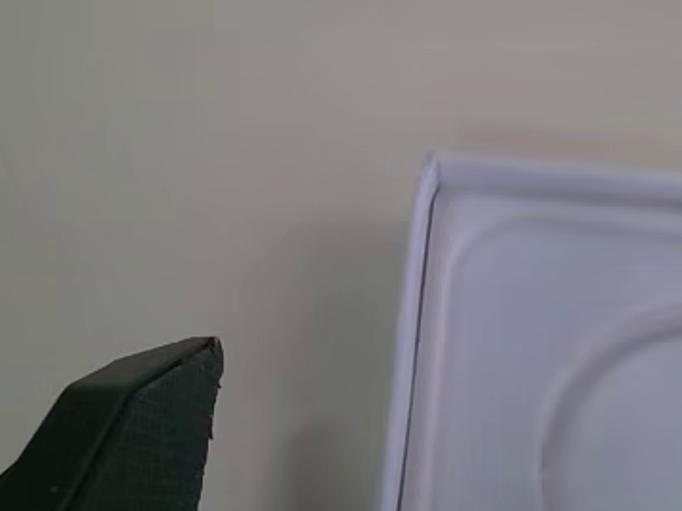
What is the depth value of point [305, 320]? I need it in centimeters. roughly 11.9 cm
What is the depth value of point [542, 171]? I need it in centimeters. roughly 12.4 cm
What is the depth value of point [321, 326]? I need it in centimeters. roughly 11.8 cm
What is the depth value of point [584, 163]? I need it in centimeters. roughly 12.7 cm
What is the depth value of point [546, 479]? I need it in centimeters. roughly 10.7 cm
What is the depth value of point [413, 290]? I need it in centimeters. roughly 11.8 cm
